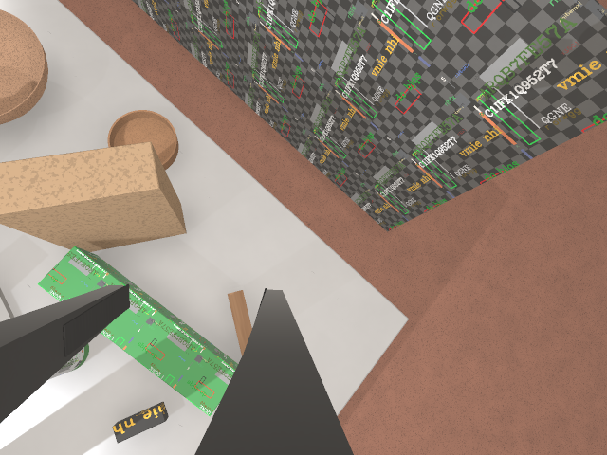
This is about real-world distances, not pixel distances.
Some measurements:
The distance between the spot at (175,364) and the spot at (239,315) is 9.8 cm.
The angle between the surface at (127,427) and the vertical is 89°.
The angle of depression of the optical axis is 74°.
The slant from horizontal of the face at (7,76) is 0°.
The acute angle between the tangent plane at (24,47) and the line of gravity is 39°.
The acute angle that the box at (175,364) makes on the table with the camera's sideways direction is 37°.
